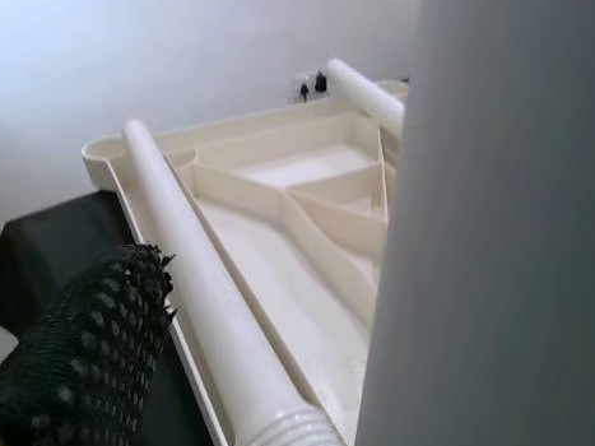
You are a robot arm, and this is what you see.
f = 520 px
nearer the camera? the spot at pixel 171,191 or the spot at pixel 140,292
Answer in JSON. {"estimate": "spot at pixel 140,292"}
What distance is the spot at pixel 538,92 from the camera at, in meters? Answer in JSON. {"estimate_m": 0.083}
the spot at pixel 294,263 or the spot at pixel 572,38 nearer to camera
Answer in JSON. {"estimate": "spot at pixel 572,38"}
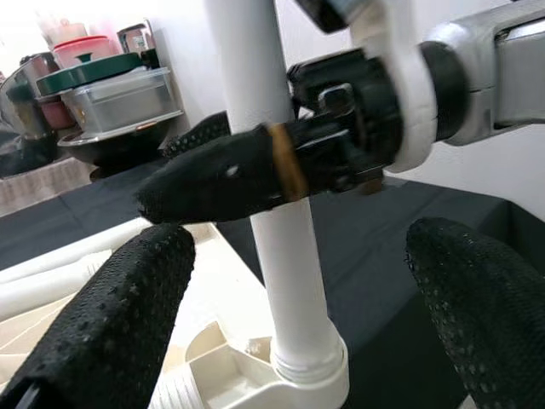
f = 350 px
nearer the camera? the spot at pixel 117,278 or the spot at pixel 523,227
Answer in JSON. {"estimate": "spot at pixel 117,278"}
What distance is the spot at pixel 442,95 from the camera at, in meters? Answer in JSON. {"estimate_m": 0.141}
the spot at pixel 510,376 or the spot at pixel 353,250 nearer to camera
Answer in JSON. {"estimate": "spot at pixel 510,376"}
